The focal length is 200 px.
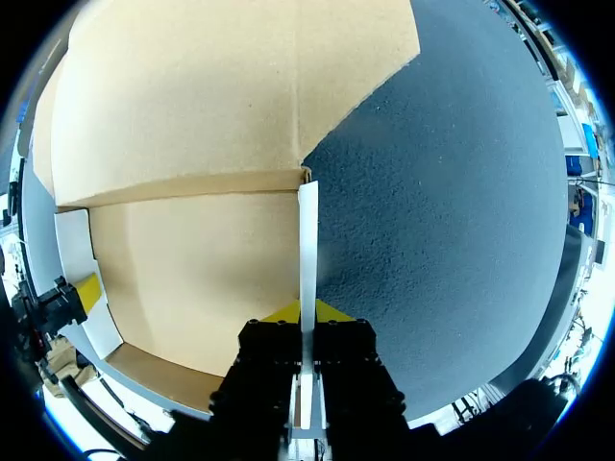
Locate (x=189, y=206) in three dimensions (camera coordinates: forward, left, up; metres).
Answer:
(0.096, 0.065, 0.013)

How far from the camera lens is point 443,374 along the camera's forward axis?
132 millimetres

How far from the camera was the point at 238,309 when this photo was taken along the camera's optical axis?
0.107 metres

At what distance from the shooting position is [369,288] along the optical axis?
11.0cm

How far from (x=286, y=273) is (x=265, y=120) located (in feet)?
0.259

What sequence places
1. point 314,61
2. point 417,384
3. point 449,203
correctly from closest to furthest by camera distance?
point 314,61 < point 449,203 < point 417,384

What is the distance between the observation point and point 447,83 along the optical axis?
3.49 inches

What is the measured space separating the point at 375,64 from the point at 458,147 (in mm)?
74

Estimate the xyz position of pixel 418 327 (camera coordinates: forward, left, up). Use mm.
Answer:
(117, -78, -69)

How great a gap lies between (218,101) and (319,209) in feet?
0.272

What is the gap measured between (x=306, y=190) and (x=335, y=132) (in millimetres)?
47

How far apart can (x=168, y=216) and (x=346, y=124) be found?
11.1cm

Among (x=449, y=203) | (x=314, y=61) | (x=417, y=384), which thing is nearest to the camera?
(x=314, y=61)

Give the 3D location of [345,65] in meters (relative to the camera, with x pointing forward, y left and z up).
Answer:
(0.083, -0.020, 0.091)

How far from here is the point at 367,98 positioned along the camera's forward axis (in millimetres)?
90

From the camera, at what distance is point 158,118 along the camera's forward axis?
86 millimetres

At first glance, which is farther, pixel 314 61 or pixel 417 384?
pixel 417 384

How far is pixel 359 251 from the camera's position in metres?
0.106

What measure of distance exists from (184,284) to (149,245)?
0.035 metres

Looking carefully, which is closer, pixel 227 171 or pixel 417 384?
pixel 227 171

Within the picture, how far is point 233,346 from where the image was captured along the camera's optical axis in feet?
0.368

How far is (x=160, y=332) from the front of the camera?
0.362 feet
